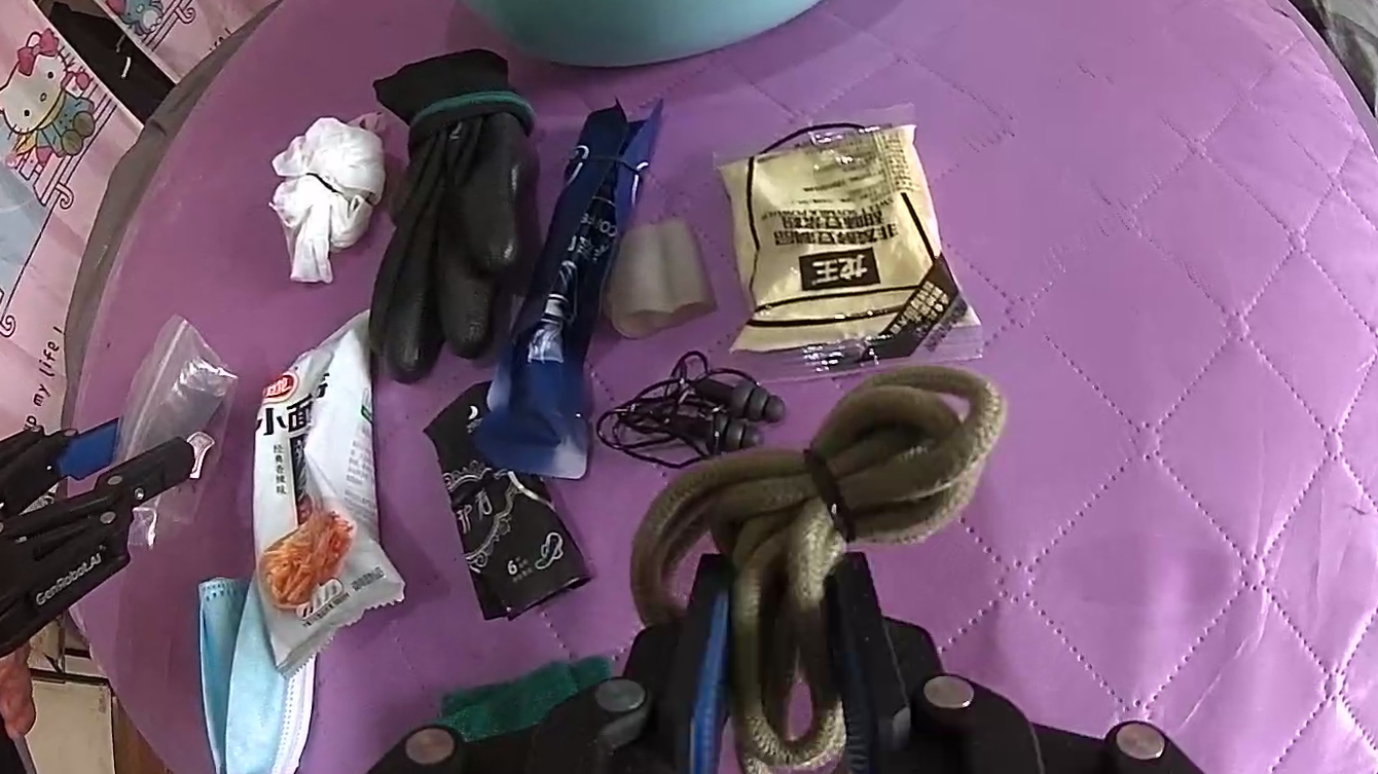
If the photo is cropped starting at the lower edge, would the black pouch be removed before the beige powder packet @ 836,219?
yes
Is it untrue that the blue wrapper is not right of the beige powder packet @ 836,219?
no
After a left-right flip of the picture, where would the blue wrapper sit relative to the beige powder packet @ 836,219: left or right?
right
